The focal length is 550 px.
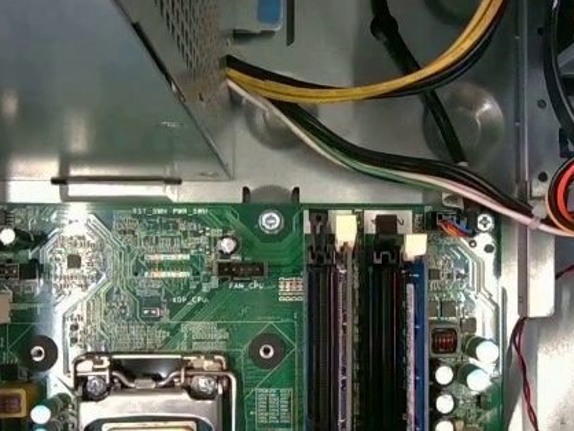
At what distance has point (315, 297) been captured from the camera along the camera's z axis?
0.577 feet

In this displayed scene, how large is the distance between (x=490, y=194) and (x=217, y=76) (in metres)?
0.094

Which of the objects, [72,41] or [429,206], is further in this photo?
[429,206]

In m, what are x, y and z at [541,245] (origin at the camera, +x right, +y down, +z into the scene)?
(0.091, 0.010, 0.189)

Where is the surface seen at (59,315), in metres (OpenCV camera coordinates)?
(-0.075, 0.033, 0.181)

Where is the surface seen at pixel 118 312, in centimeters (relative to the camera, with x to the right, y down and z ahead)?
(-5.6, 3.2, 18.1)

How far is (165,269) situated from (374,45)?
10.9 centimetres

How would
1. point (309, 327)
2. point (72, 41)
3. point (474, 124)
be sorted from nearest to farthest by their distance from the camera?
point (72, 41), point (309, 327), point (474, 124)

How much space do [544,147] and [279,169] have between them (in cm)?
9.5

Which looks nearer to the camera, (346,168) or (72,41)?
(72,41)

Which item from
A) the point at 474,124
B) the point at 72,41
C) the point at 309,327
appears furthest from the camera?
the point at 474,124

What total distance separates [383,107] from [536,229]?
7.0cm

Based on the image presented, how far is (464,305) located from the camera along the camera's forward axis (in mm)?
182

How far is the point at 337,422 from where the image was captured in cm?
16.9

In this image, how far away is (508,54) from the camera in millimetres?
202

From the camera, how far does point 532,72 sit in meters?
0.197

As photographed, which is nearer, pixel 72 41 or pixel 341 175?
pixel 72 41

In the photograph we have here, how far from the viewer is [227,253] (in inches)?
6.98

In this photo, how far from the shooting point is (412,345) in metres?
0.160

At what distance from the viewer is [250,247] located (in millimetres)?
183

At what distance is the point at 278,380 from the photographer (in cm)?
17.9

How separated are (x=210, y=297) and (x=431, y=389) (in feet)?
0.259

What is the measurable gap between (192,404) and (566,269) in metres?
0.142
